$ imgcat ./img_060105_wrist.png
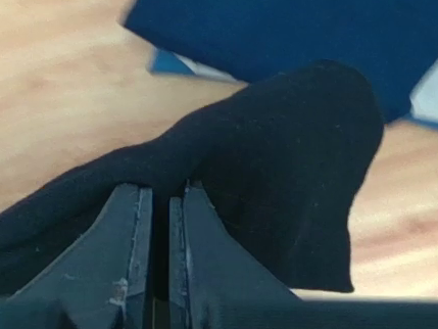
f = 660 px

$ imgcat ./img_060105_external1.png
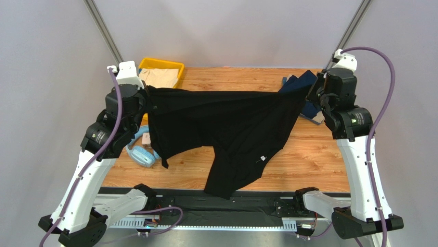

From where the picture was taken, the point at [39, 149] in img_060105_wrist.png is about 547 millimetres away.
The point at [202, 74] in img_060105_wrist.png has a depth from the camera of 534 millimetres.
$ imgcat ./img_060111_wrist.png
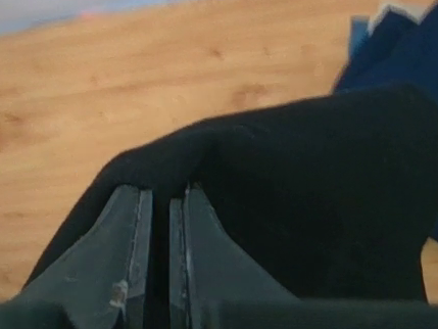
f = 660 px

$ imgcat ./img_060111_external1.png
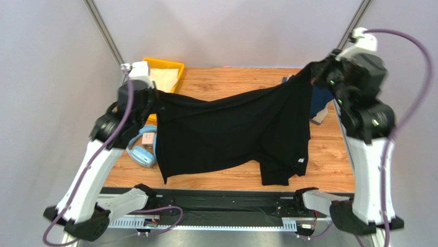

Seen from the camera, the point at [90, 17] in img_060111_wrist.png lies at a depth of 815 millimetres.
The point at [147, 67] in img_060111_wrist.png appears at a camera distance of 762 millimetres.
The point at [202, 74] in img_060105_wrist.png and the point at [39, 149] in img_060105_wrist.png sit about 152 millimetres from each other.
